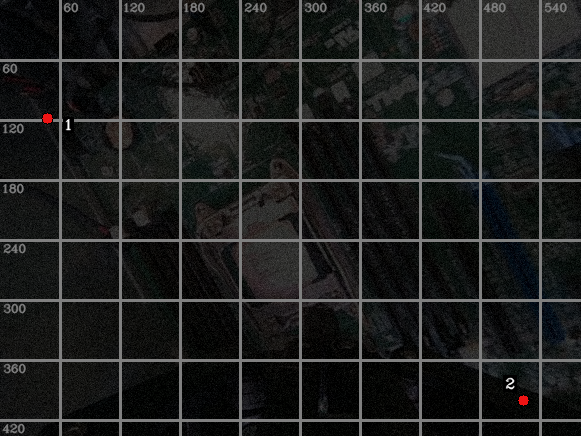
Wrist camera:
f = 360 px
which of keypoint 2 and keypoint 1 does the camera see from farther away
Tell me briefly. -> Of the two, keypoint 2 and keypoint 1, the farther is keypoint 1.
